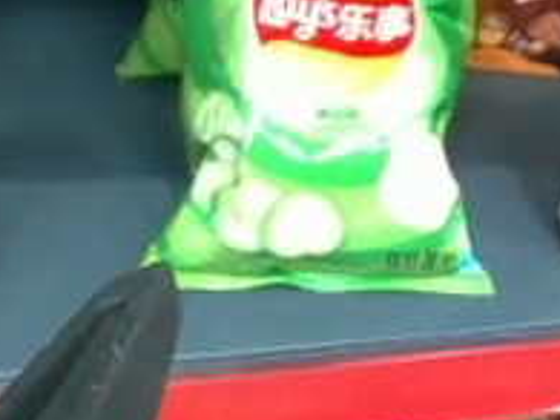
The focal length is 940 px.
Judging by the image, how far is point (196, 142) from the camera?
46.2cm

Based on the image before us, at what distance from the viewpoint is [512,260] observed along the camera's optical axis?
19.75 inches

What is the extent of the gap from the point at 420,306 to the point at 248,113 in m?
0.125

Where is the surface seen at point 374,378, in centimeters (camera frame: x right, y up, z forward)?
(4.5, -8.0, 44.7)

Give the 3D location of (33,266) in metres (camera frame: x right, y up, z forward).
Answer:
(-0.109, -0.027, 0.462)

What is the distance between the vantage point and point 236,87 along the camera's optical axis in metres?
0.442

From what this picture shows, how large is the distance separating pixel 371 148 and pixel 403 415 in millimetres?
133

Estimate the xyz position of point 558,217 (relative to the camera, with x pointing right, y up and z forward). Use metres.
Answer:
(0.162, -0.003, 0.536)

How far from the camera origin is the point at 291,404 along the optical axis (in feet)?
1.457

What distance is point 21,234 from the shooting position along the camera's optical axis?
1.563 feet

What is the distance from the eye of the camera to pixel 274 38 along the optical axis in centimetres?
44.4

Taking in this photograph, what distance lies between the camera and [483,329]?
461 mm

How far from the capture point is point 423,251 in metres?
0.456

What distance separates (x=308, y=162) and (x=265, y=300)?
0.239 ft

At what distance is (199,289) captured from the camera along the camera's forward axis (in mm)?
464
